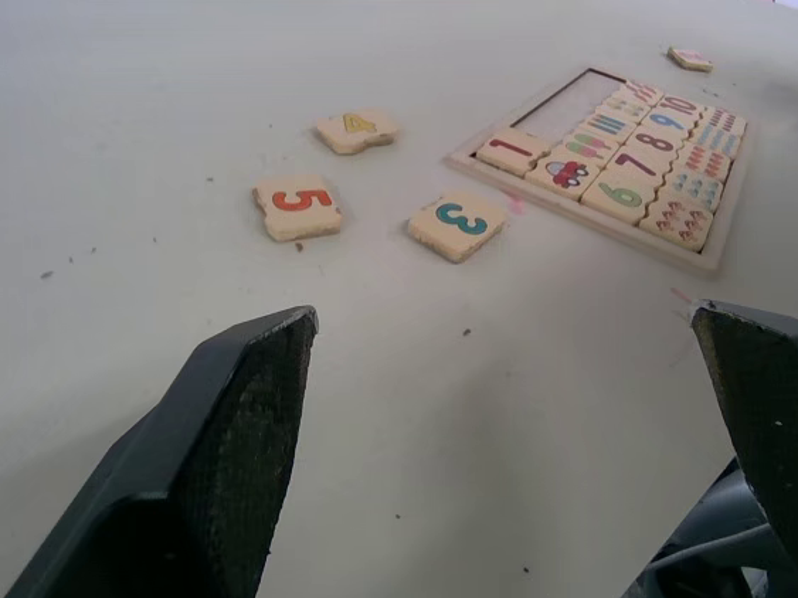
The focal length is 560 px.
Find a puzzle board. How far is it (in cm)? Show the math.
Location: (644, 165)
Endpoints: (519, 107), (735, 200)
Size in pixels = sqrt((735 - 519)**2 + (200 - 107)**2) = 235 px
Real size ~ 12.6 cm
Depth = focal length * real size / size in pixels = 560 * 12.6 / 235 = 30.0 cm
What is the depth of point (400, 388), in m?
0.16
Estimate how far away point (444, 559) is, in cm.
12.5
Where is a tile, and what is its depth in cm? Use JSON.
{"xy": [461, 221], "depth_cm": 22.1}
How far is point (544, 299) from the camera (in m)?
0.20
